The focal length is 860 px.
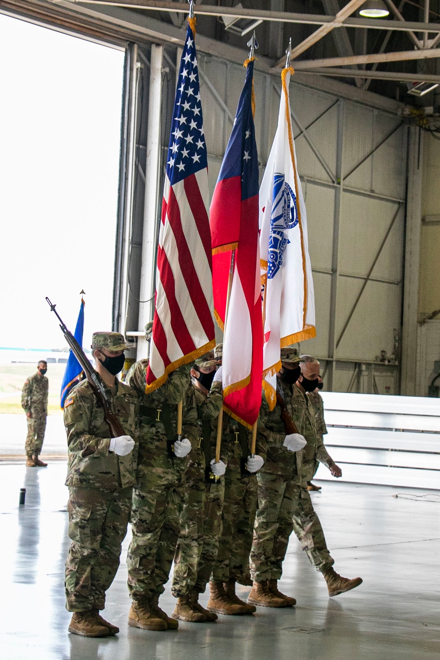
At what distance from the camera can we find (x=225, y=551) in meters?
5.67

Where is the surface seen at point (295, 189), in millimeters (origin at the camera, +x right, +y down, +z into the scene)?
(614, -1150, 7047)

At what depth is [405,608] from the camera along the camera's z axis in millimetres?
6152

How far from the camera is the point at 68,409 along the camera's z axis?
482 centimetres

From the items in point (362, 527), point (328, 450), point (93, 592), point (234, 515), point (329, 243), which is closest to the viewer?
point (93, 592)

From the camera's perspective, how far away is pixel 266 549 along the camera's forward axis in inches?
235

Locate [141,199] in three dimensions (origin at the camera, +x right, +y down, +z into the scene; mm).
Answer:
(-1537, -2562, 16859)

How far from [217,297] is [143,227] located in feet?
34.8

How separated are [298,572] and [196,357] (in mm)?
2768

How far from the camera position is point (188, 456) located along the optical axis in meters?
5.43

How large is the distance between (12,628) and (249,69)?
434 cm

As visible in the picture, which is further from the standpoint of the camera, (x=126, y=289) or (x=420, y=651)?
(x=126, y=289)

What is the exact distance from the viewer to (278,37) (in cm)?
1880

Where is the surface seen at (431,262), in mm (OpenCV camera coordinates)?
(5307, -1681, 21578)

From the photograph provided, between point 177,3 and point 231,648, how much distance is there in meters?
12.4

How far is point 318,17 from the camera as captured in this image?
607 inches

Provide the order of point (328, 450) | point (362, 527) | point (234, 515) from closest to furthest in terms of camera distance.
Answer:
point (234, 515) < point (362, 527) < point (328, 450)

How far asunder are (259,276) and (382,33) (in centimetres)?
1655

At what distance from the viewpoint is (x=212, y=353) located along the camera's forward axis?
6.03m

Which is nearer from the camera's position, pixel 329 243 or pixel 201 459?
pixel 201 459

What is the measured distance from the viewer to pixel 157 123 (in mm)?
16625

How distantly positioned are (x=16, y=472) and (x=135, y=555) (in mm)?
10138

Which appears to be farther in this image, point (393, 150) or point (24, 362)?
point (24, 362)
